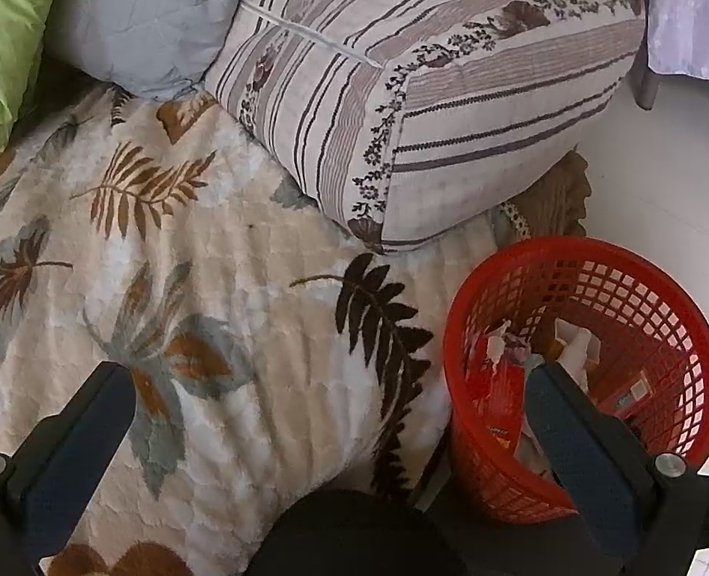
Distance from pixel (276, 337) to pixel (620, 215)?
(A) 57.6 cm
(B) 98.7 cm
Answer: B
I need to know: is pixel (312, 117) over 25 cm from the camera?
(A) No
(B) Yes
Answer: B
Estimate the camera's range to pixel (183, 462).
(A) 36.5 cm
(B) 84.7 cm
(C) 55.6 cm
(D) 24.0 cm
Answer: D
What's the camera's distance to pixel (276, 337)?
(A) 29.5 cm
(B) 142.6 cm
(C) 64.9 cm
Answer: A
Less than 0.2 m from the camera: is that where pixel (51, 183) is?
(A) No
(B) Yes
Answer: A
